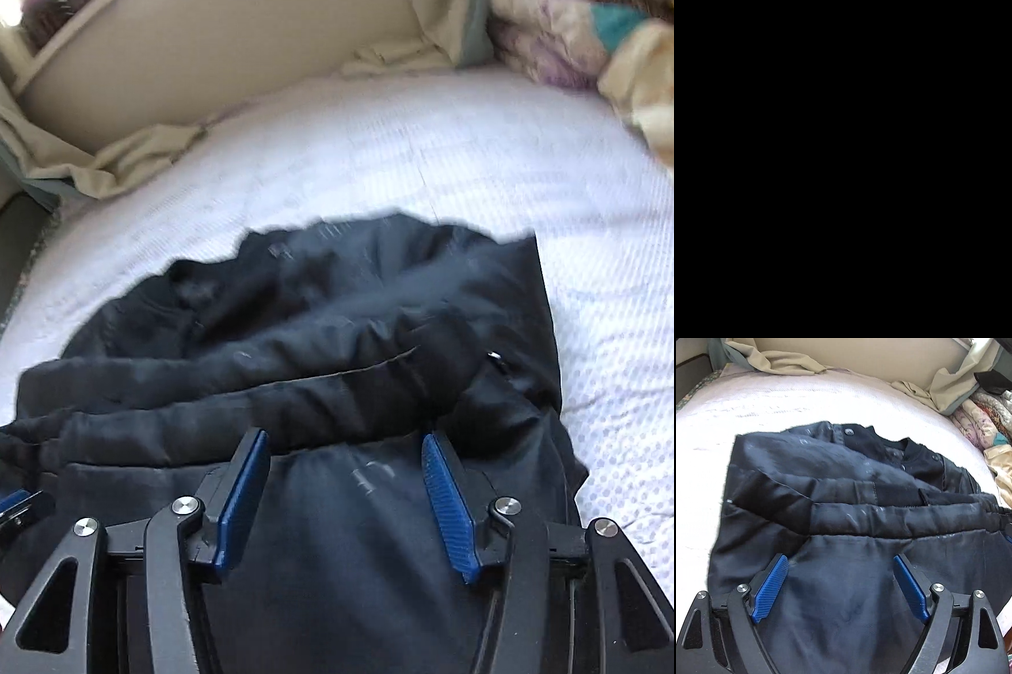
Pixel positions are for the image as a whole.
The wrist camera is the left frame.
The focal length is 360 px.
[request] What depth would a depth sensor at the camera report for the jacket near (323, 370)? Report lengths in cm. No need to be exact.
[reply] 15
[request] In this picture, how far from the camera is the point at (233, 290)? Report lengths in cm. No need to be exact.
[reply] 30
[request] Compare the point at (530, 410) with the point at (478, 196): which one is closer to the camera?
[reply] point at (530, 410)
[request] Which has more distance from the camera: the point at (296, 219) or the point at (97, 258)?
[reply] point at (97, 258)
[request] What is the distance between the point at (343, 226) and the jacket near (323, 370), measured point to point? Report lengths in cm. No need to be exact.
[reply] 16
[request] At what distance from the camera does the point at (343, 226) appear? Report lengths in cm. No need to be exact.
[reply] 27
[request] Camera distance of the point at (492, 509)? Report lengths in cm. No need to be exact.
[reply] 7
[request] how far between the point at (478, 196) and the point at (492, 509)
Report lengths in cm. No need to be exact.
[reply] 28
